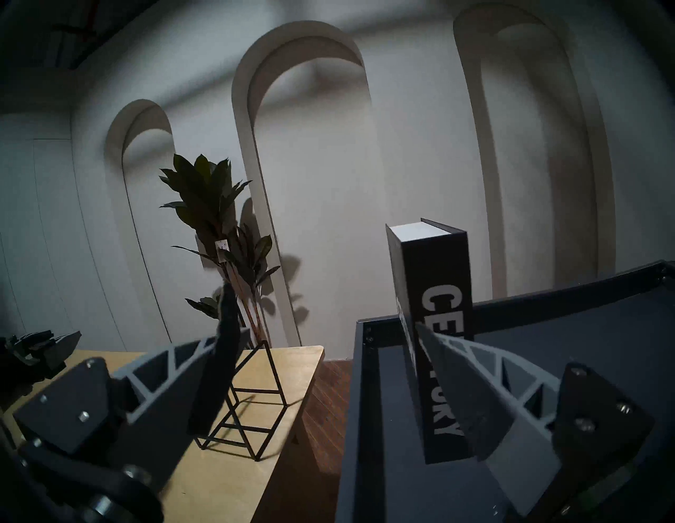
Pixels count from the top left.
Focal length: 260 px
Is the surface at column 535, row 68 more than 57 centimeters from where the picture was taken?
yes
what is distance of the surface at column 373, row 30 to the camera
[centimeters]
about 119.0 centimeters
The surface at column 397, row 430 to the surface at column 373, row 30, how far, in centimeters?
about 169.8 centimeters
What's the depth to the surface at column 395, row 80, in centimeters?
about 123.2 centimeters
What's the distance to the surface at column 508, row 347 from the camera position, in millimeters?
about 360 millimeters
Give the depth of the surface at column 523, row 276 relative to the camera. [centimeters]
about 147.2 centimeters
